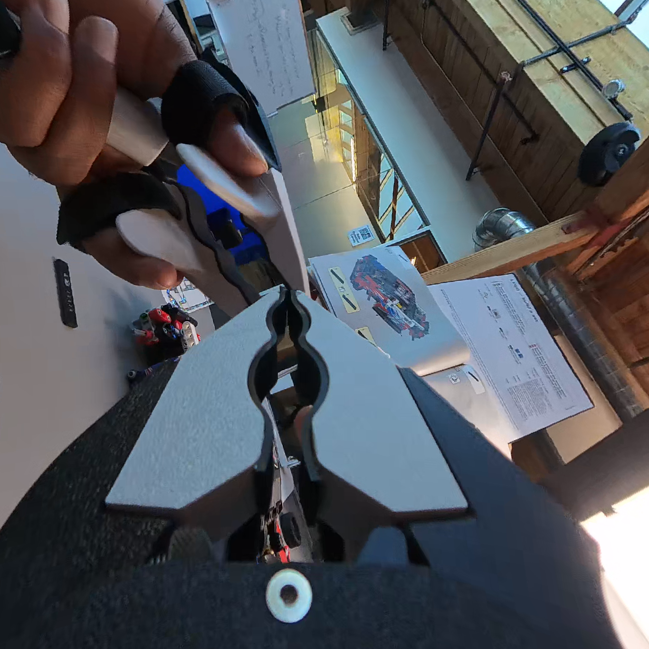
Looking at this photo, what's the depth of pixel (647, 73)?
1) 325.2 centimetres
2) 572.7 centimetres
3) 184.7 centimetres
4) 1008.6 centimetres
1
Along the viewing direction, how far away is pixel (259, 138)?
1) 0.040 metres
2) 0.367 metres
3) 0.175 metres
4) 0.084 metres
3
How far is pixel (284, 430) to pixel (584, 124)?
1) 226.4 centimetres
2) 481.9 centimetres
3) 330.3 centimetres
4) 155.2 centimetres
3
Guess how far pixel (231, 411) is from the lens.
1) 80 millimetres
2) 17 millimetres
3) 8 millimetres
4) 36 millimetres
1
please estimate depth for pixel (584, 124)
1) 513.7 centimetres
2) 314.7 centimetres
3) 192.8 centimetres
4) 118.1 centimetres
2
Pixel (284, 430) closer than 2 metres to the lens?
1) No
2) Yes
2
